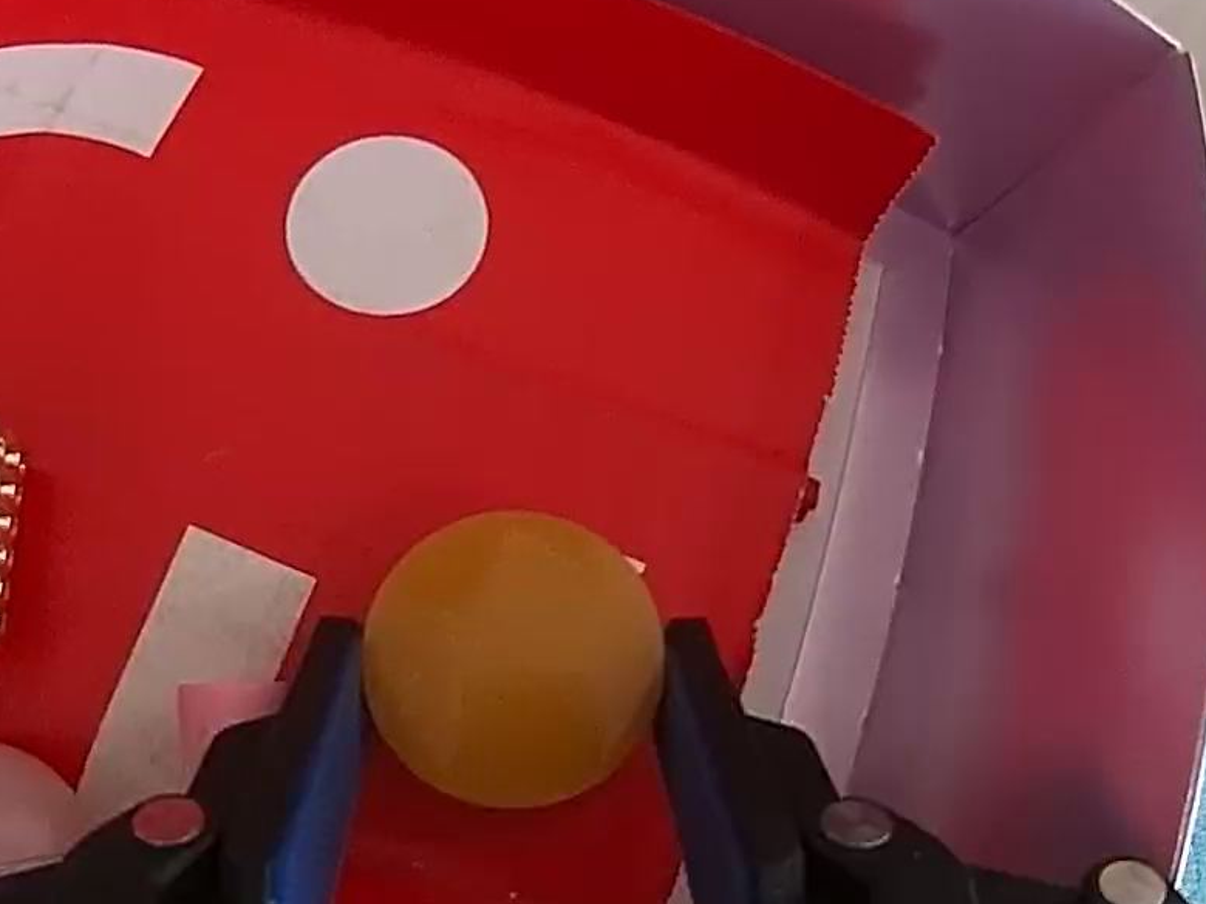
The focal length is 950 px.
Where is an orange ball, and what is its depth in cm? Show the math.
Pixel: (512, 634)
Edge pixels: (513, 512), (513, 807)
Apparent span = 807 - 512 = 295 px
True span ≈ 3.5 cm
Depth = focal length × true span / apparent span = 950 × 3.5 / 295 = 11.3 cm
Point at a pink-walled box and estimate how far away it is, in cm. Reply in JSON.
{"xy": [993, 614], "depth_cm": 11.6}
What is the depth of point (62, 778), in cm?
11.3
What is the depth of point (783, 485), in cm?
13.9
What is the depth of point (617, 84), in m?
0.14
